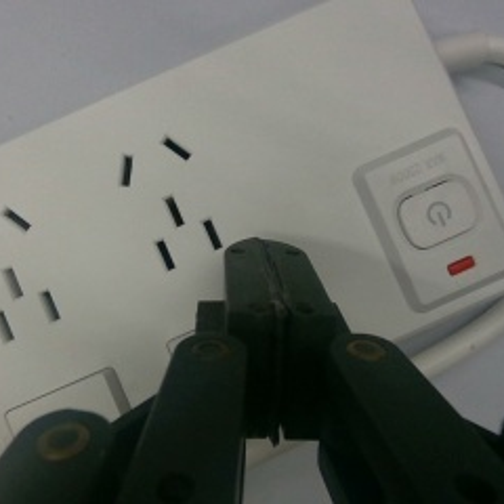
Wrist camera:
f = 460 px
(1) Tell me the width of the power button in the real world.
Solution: roughly 18 millimetres
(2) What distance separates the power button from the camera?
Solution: roughly 109 millimetres
